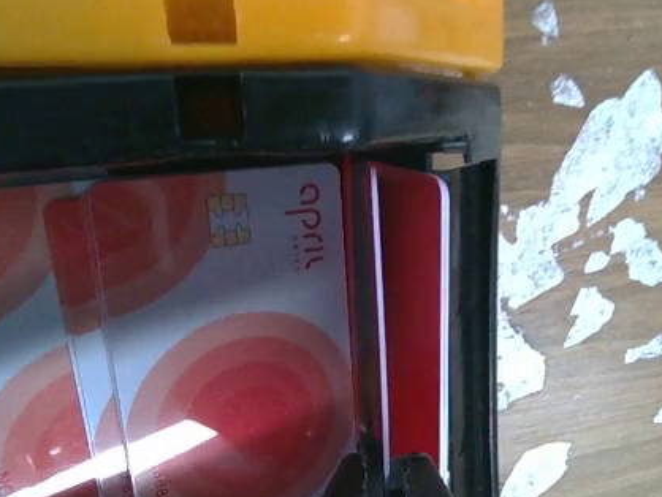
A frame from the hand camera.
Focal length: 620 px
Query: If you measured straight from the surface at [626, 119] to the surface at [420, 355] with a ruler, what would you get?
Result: 4.0 in or so.
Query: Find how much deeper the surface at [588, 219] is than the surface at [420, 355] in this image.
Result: Roughly 2.3 in.
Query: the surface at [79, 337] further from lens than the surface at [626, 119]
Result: no
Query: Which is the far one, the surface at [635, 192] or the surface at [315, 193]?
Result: The more distant is the surface at [635, 192].
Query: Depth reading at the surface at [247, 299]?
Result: The camera is 5.1 in from the surface at [247, 299].
